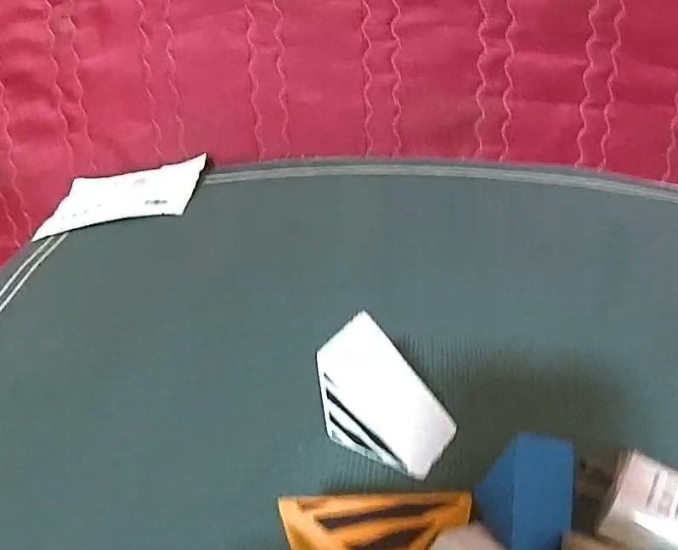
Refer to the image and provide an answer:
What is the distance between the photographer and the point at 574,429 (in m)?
0.192

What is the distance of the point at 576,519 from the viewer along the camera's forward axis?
155 mm

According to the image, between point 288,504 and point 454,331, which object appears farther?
point 454,331

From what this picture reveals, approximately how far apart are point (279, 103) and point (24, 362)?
12.18 inches

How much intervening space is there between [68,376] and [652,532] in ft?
0.892

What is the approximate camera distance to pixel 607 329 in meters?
0.249

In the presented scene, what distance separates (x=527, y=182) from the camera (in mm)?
424

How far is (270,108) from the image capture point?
1.534 ft

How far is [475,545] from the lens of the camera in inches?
4.99

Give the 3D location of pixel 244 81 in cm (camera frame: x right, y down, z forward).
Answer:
(-8.8, -18.2, 45.6)

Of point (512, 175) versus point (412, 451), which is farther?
point (512, 175)

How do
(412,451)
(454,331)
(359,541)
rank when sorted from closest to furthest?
(359,541) < (412,451) < (454,331)

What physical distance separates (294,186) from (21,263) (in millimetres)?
232

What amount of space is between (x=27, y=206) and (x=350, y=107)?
0.357 m

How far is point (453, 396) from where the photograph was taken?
0.213 metres

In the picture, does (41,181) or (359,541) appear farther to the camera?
(41,181)

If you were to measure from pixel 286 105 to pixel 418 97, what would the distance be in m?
0.116

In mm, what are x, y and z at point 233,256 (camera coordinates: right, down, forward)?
(-67, -14, 333)

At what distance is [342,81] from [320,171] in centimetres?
8.8

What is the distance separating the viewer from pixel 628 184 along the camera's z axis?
44.0 cm

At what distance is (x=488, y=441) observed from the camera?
19.0 centimetres

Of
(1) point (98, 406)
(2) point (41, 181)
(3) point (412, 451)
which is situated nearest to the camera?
(3) point (412, 451)

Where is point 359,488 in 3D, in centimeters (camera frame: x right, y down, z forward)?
(0.7, 7.6, 17.5)
